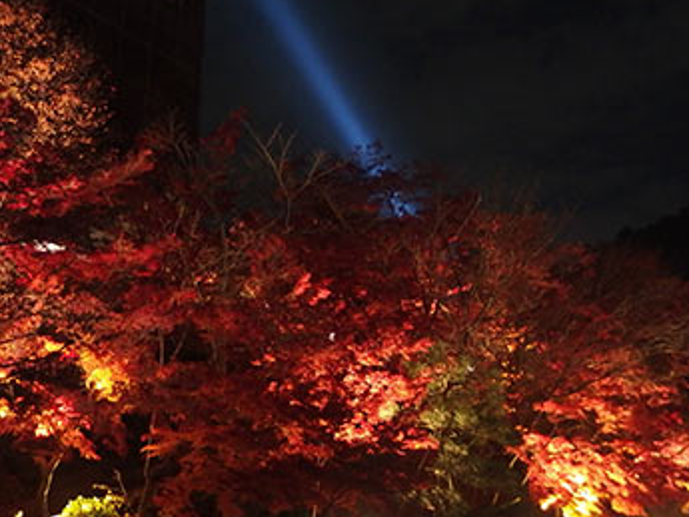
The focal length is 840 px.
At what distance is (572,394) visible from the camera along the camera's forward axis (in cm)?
1957

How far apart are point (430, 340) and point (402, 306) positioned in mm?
1467

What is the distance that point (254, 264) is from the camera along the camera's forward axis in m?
16.0

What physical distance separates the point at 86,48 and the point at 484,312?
1521 cm

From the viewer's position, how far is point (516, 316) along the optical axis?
19.7 meters

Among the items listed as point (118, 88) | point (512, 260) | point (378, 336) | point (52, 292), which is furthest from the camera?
point (118, 88)

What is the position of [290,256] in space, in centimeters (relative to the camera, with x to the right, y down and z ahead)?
(-103, -5, 1643)

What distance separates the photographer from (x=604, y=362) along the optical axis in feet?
63.5

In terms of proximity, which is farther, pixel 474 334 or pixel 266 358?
pixel 474 334

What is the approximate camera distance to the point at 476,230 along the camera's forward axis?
63.1ft

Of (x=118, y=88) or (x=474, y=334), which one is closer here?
(x=474, y=334)

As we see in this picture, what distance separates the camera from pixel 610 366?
19.4 metres

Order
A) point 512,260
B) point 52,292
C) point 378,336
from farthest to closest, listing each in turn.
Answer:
point 512,260, point 378,336, point 52,292

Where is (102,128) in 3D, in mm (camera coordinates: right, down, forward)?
(-7172, -3893, 25256)

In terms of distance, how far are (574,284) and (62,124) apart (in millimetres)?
13599

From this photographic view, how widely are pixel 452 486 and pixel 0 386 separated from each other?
9.70 m

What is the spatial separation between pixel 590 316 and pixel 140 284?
1111 cm

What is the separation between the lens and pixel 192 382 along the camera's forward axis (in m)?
15.4

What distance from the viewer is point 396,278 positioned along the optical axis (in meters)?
18.1

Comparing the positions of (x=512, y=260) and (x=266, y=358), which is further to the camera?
(x=512, y=260)

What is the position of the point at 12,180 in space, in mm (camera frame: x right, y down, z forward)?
(-5302, -1271, 13776)

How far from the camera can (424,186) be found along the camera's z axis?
20261mm

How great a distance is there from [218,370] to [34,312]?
14.1 ft
